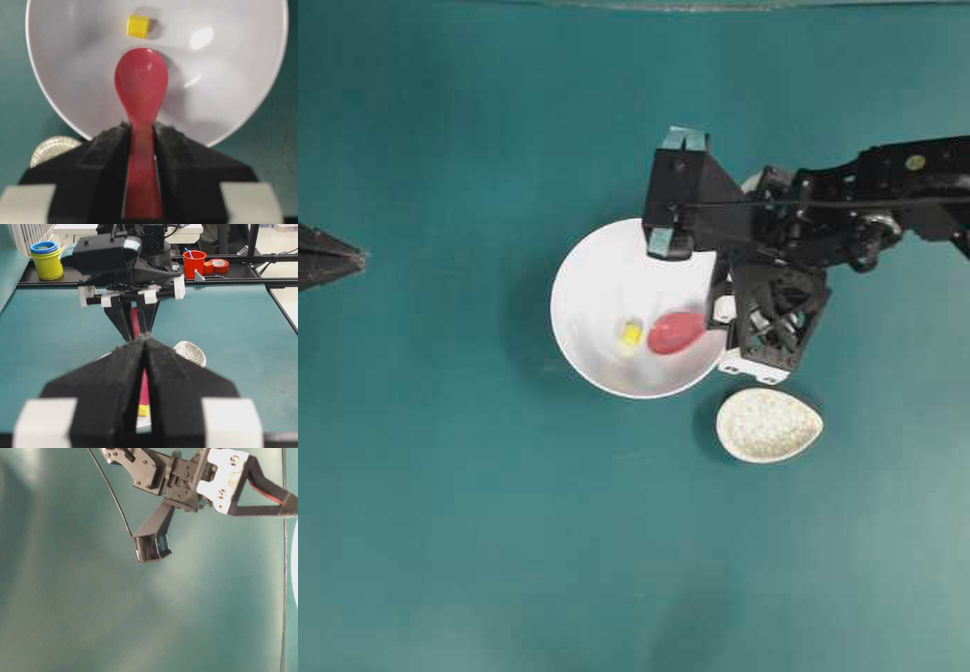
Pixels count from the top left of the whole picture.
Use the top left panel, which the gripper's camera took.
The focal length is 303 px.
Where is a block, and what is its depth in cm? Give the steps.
Pixel: (138, 25)
Opposite edges: (136, 37), (139, 15)
Span in the image = sqrt((139 - 136)**2 + (37 - 15)**2) = 22 px
Actual span ~ 1.6 cm
Depth = focal length * actual span / span in the image = 303 * 1.6 / 22 = 22.0 cm
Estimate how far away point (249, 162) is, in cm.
24.6
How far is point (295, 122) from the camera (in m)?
0.23
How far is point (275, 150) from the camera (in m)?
0.24
